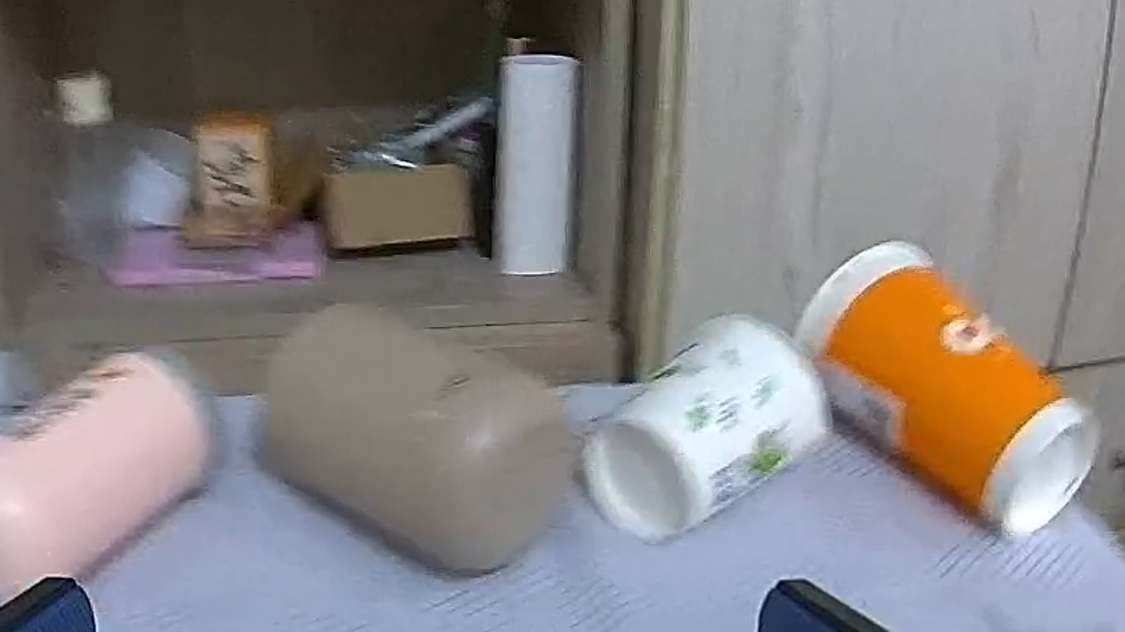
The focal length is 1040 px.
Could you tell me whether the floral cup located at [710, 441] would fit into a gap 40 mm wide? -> No.
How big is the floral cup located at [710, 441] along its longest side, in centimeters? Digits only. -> 10.3
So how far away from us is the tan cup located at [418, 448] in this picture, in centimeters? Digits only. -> 35.4
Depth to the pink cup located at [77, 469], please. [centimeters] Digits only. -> 35.5
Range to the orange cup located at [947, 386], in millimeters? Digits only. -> 398
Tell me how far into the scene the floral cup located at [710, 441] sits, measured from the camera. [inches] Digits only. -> 14.8
